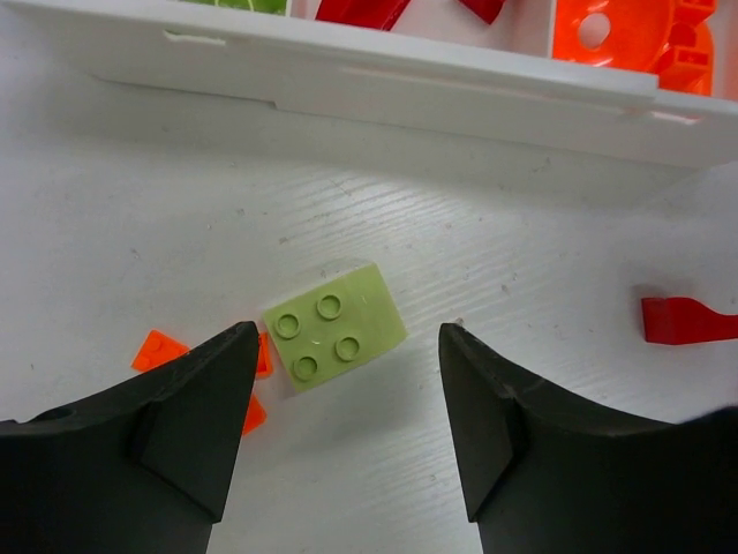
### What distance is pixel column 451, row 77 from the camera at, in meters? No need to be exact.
Roughly 0.13m.

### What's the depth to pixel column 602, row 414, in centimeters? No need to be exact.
Roughly 7cm.

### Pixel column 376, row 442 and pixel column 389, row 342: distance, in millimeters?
Roughly 46mm.

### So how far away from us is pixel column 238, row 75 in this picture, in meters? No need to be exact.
Roughly 0.15m.

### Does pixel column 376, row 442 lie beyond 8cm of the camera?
Yes.

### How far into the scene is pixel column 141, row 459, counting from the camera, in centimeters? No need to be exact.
Roughly 7cm.

